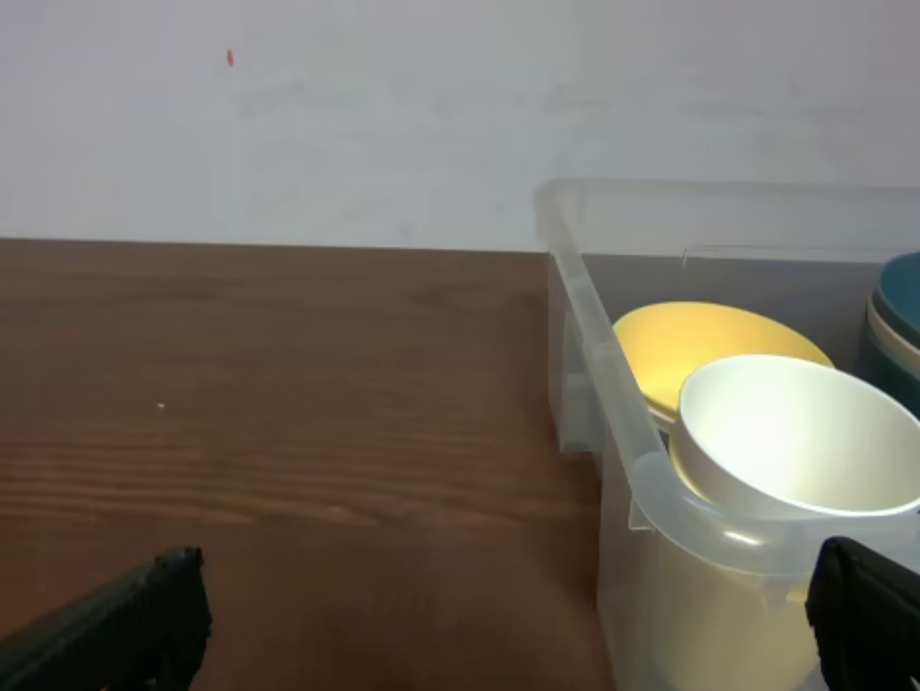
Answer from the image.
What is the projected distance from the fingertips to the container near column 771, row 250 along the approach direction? 12 inches
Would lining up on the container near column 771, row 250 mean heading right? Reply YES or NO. YES
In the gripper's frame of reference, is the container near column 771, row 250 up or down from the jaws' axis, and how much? down: 2 inches
